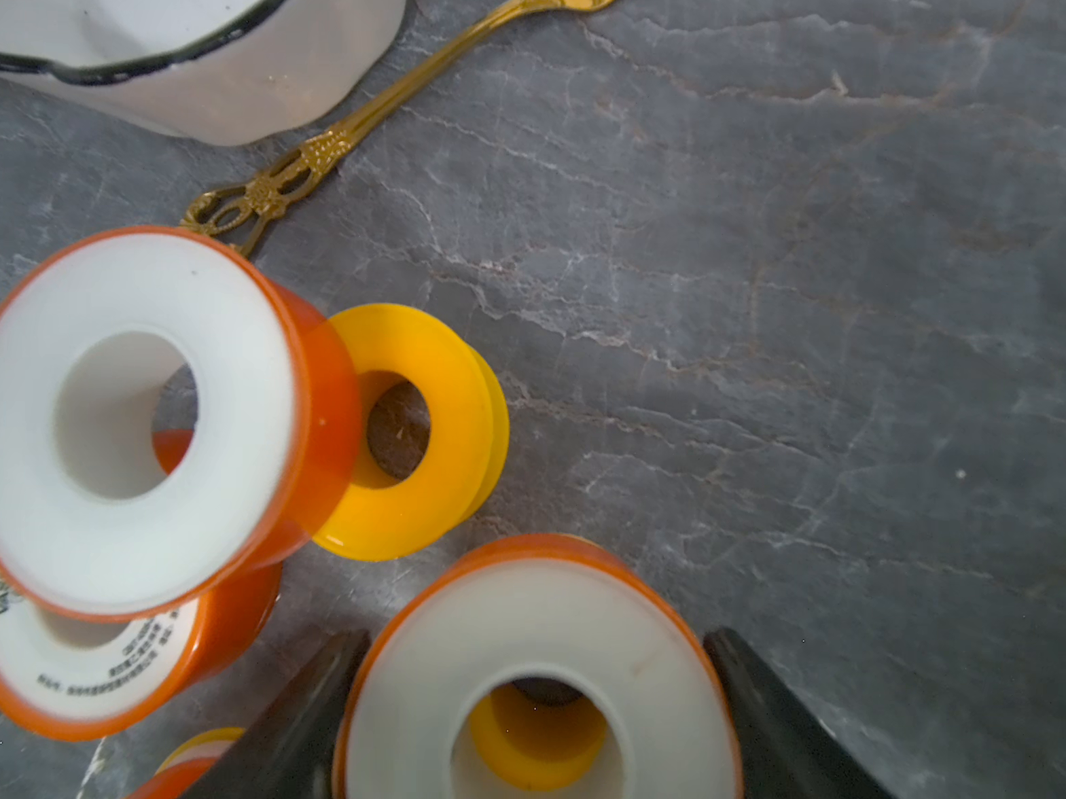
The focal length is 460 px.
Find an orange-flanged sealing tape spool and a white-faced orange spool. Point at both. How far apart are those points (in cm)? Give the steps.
Orange-flanged sealing tape spool: pixel (109, 538), depth ~ 8.6 cm
White-faced orange spool: pixel (540, 609), depth ~ 7.8 cm
Offset in the image plane ~ 8.2 cm
Depth offset = 8.6 - 7.8 = 0.8 cm
Straight-line distance = sqrt(offset in the image plane**2 + depth offset**2) = sqrt(8.2**2 + 0.8**2) = 8.2 cm
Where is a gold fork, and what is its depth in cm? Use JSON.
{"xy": [255, 201], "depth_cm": 14.2}
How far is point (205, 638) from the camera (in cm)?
11.3
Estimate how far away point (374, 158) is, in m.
0.143
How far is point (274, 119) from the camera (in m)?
0.134
